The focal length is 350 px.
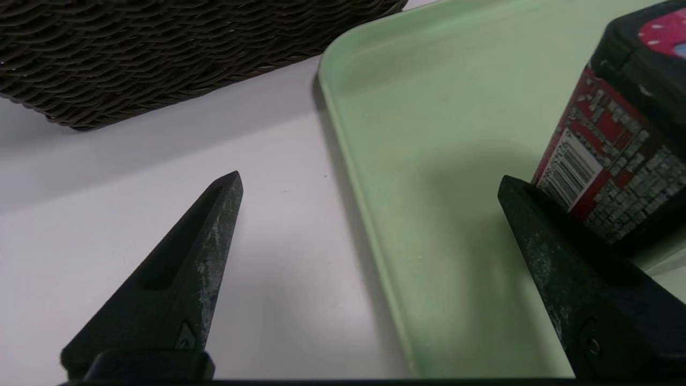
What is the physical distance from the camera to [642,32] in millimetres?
66

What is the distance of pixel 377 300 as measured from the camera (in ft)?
0.442

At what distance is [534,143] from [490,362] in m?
0.097

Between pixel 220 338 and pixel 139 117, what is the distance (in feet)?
0.520

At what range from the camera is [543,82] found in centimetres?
17.2

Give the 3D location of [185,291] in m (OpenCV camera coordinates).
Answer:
(-0.035, 0.022, 0.077)

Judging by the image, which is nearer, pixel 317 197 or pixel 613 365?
pixel 613 365

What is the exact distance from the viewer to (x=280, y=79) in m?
0.215

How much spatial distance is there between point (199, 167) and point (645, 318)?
188mm

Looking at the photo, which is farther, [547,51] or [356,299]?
[547,51]

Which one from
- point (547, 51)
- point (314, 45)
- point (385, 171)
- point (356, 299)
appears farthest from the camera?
point (314, 45)

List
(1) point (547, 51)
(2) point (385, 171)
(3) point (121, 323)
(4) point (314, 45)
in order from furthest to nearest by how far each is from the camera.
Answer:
(4) point (314, 45), (1) point (547, 51), (2) point (385, 171), (3) point (121, 323)

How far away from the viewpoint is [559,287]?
88mm

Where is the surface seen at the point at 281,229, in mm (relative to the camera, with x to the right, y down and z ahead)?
(-28, 16, 159)

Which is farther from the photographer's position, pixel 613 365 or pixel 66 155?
pixel 66 155

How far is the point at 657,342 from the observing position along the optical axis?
0.062m

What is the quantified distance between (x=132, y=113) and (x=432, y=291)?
0.685ft

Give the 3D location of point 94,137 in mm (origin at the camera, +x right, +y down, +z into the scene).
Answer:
(-159, -37, 219)

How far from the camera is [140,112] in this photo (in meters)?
0.219

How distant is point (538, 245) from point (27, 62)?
227mm

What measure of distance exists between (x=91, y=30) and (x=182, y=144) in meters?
0.067

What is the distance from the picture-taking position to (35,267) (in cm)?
17.3

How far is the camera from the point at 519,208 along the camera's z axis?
0.359 feet
